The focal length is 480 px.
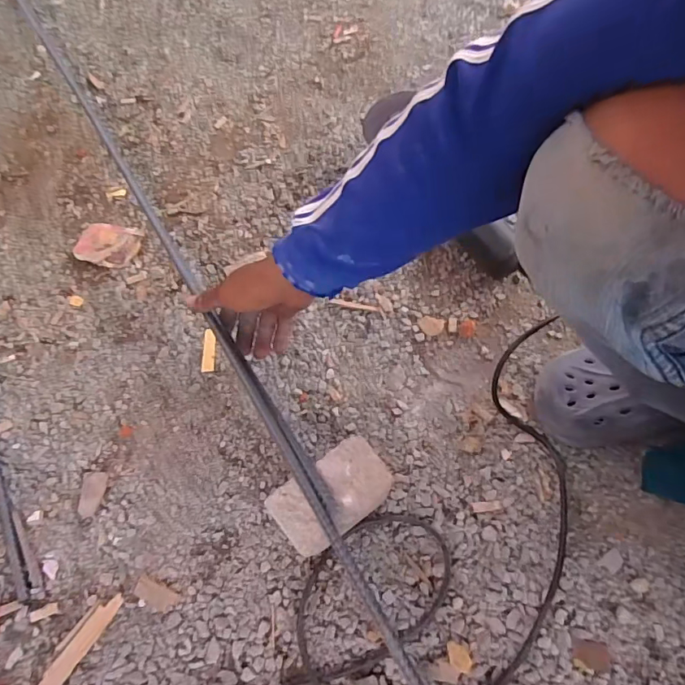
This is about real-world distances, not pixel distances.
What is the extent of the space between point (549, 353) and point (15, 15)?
1109mm

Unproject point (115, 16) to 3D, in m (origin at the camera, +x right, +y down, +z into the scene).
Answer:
(-0.427, -0.614, 0.898)

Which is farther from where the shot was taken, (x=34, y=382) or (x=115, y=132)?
(x=115, y=132)

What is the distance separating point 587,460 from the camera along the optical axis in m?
0.503

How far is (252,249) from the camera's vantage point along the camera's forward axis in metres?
0.656

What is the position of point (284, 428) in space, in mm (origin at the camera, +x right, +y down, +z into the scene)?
(-55, 82, 453)

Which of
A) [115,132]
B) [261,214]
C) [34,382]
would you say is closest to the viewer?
[34,382]

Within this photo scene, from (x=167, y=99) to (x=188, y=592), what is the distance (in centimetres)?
74.4

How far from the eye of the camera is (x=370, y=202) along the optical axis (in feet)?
1.193

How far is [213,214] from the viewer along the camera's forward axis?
27.13 inches

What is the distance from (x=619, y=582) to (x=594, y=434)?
13.9cm

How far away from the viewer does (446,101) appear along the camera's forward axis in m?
0.299

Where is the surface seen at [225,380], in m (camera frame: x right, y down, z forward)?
(-0.141, 0.046, 0.572)

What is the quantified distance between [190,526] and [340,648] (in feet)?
0.625

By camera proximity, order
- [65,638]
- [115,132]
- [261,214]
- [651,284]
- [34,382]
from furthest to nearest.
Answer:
[115,132], [261,214], [34,382], [65,638], [651,284]

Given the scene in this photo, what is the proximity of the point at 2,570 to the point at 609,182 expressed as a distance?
0.618 meters

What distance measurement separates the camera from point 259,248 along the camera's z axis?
2.158ft

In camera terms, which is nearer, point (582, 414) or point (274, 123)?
point (582, 414)

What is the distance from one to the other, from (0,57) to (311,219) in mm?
847

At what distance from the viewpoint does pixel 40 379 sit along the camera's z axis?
1.902 ft

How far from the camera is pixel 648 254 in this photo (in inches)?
8.04

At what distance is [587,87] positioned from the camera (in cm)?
22.2

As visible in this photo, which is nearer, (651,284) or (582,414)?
(651,284)
